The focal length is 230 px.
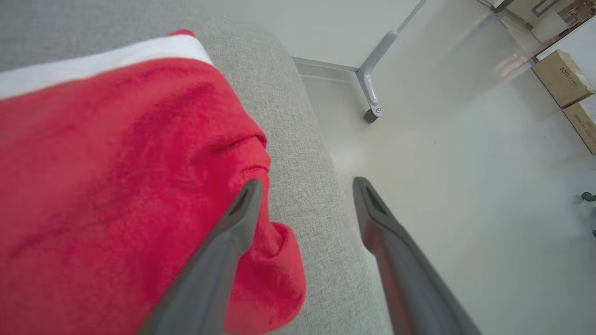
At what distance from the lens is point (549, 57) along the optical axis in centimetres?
203.4

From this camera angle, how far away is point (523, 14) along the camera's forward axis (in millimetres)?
2754

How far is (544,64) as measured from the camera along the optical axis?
6.817 feet

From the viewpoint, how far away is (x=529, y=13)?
2.73 metres
